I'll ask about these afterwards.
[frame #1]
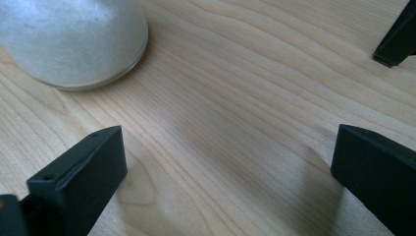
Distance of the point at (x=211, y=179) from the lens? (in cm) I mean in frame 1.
11.0 cm
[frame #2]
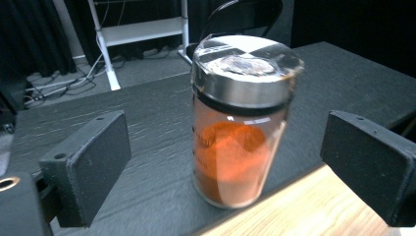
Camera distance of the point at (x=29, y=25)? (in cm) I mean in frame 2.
201.6 cm
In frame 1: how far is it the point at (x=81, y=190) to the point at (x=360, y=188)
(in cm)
9.3 cm
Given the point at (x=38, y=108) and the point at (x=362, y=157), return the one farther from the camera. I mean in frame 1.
the point at (x=38, y=108)
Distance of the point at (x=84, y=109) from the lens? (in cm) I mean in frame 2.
51.4 cm
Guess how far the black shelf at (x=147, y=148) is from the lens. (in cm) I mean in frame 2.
43.4 cm
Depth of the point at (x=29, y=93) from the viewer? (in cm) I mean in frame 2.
204.3 cm
